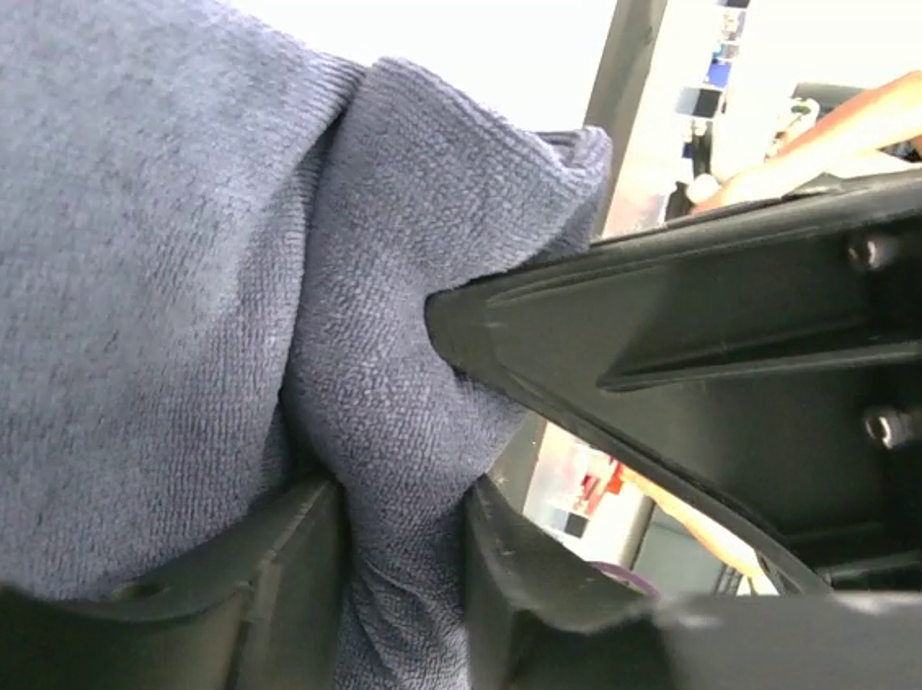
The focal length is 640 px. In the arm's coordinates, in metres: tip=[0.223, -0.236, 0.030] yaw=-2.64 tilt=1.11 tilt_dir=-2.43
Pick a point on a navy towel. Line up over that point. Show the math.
Navy towel: pixel (98, 294)
Spot straight below the gripper: (327, 443)
Error right in the image ~ -0.044 m
Error up in the image ~ 0.065 m
Image right, in the arm's axes = (cos(yaw), sin(yaw)) = (cos(-2.64), sin(-2.64)) = (-0.877, -0.481)
Image up, in the arm's axes = (-sin(yaw), cos(yaw)) = (0.481, -0.877)
Move = error right * image right + error up * image up = -0.044 * (-0.877, -0.481) + 0.065 * (0.481, -0.877) = (0.070, -0.036) m
New position = tip + move = (0.223, -0.236) + (0.070, -0.036) = (0.293, -0.272) m
Distance to move = sqrt(0.070**2 + (-0.036)**2) = 0.079 m
Lined up to begin with (within 0.02 m)? 0.079 >= 0.02, so no
